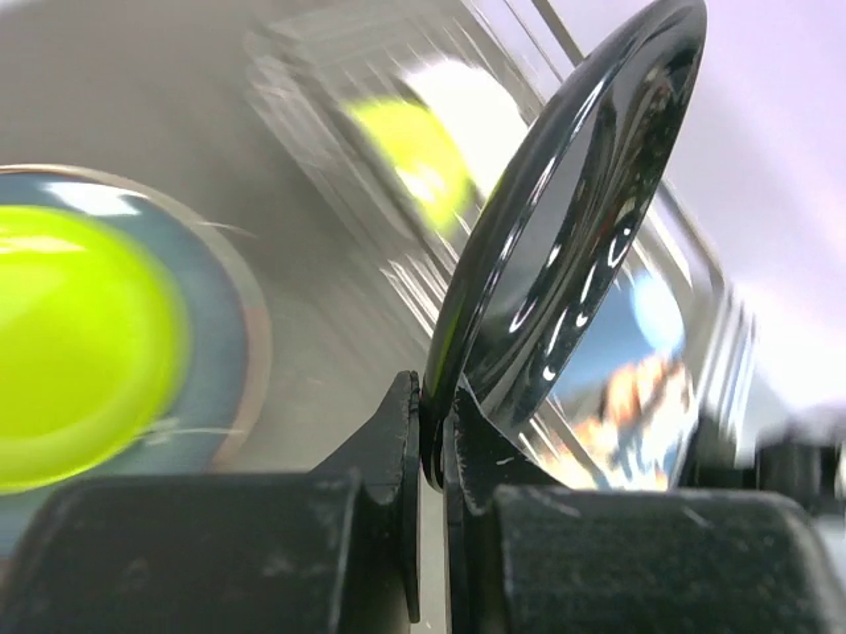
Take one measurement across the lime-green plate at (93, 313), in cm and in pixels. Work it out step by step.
True size ~ 13.9 cm
Opposite edges: (94, 221), (94, 465)
Size in pixels = 465 - 221 = 244 px
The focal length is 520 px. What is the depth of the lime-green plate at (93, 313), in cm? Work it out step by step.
Depth = focal length * true size / size in pixels = 520 * 13.9 / 244 = 29.6 cm
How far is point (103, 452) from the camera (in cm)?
27.3
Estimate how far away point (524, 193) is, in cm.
9.7
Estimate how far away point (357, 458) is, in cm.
8.5
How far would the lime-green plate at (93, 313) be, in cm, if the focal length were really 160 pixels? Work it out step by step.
Depth = focal length * true size / size in pixels = 160 * 13.9 / 244 = 9.1 cm
